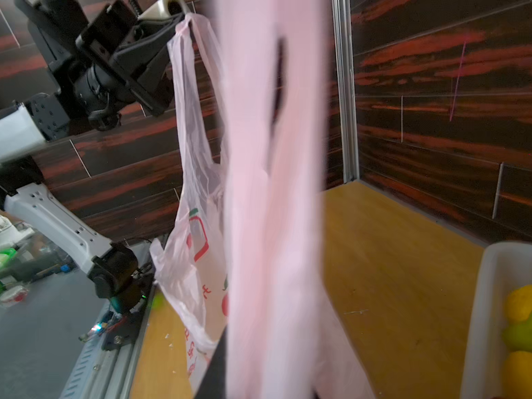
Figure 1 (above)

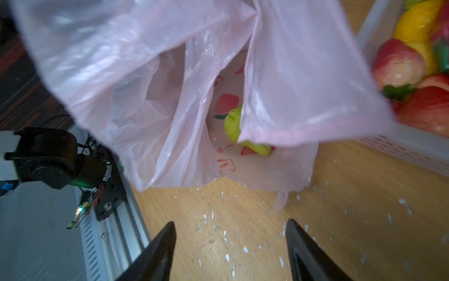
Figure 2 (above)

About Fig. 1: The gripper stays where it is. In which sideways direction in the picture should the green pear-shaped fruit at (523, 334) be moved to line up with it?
Left
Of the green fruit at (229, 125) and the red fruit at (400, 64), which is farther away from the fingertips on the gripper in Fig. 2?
The red fruit
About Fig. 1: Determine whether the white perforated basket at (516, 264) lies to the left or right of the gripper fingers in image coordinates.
Right
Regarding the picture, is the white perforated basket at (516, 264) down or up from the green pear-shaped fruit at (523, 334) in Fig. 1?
Up
